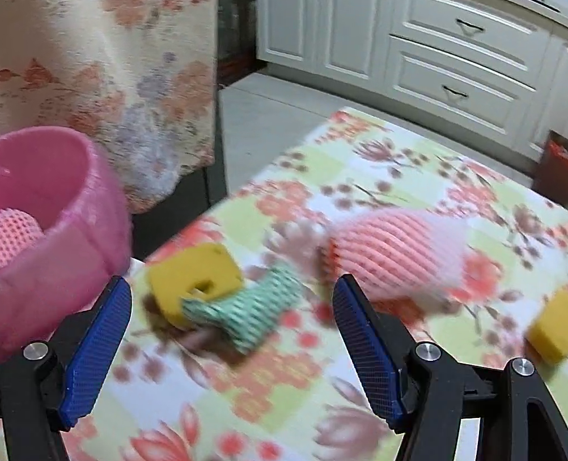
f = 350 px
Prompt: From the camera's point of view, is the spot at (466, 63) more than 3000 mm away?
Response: no

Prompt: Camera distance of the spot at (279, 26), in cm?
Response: Approximately 166.6 cm.

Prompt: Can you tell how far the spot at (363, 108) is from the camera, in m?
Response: Roughly 1.700 m.

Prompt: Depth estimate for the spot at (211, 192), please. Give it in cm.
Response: Around 82.2 cm.

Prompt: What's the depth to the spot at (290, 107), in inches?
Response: It's 66.8 in away.

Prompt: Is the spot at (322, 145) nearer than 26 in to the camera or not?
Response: yes

